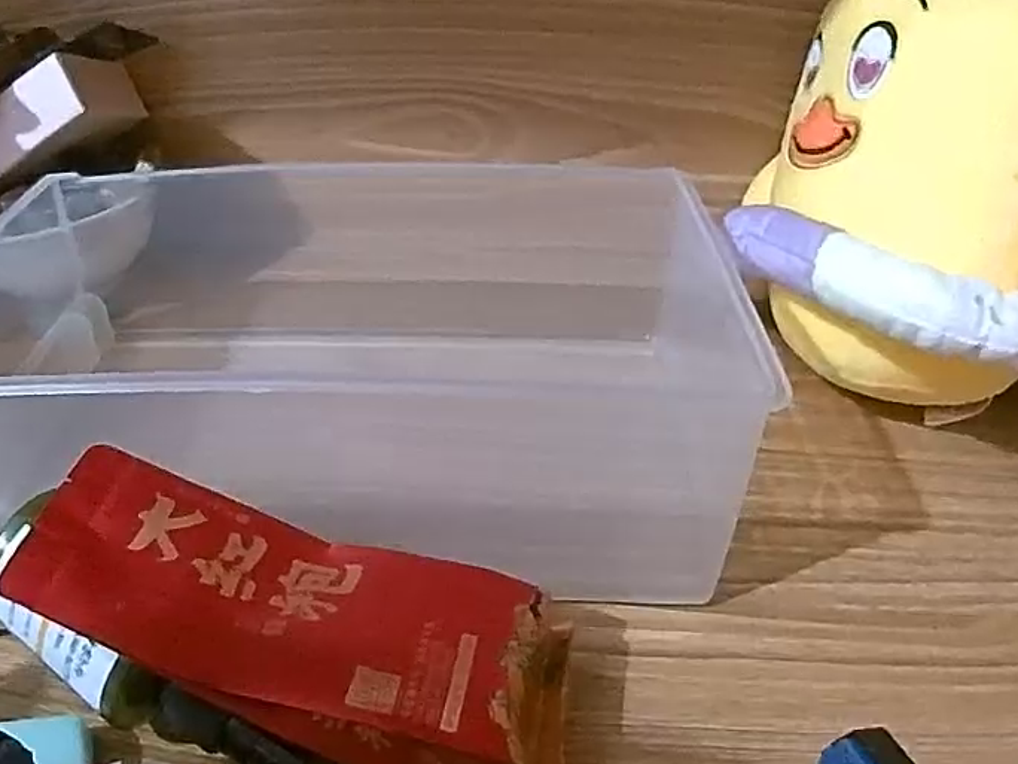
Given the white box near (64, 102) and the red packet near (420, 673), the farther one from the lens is the white box.
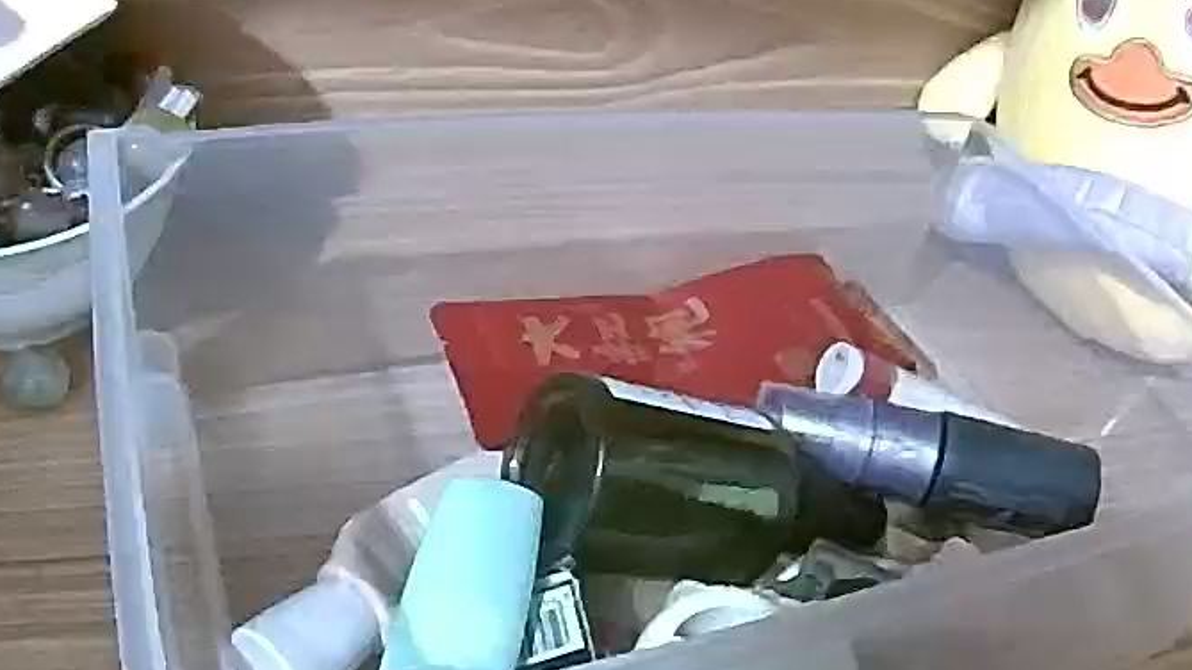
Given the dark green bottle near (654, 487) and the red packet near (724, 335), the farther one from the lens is the red packet.
